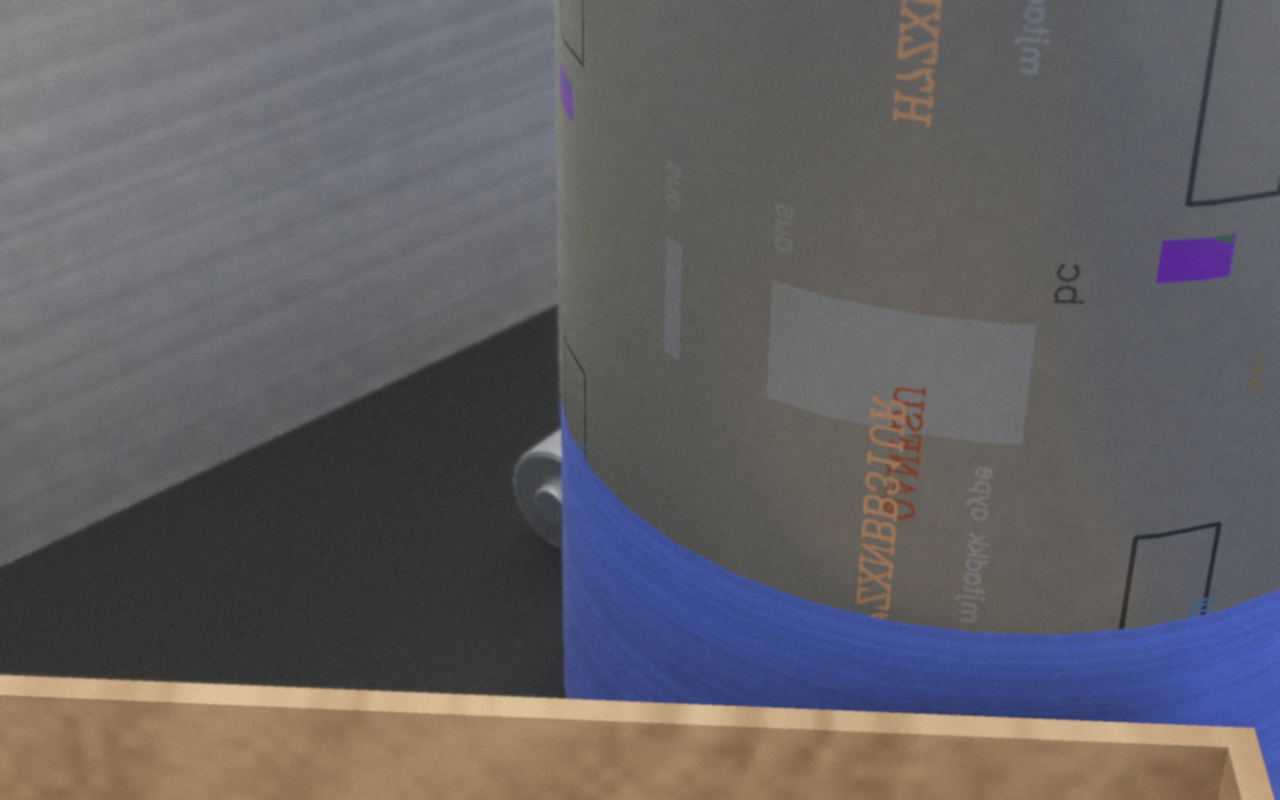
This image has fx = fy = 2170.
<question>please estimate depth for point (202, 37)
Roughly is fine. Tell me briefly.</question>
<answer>That's 262 millimeters.</answer>
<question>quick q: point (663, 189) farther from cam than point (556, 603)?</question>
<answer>no</answer>
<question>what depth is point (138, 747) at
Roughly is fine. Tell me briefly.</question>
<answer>About 196 millimeters from the camera.</answer>
